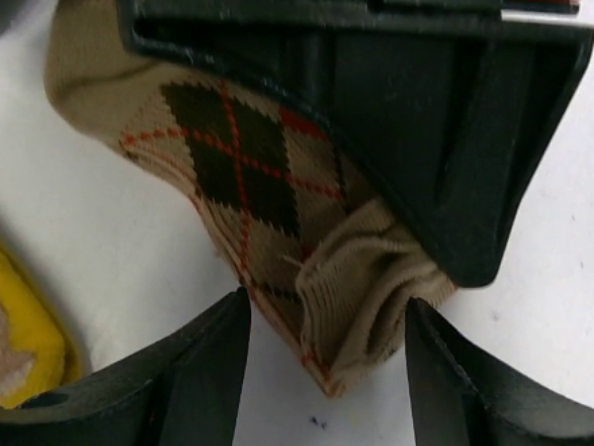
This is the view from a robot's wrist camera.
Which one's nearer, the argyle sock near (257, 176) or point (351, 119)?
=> point (351, 119)
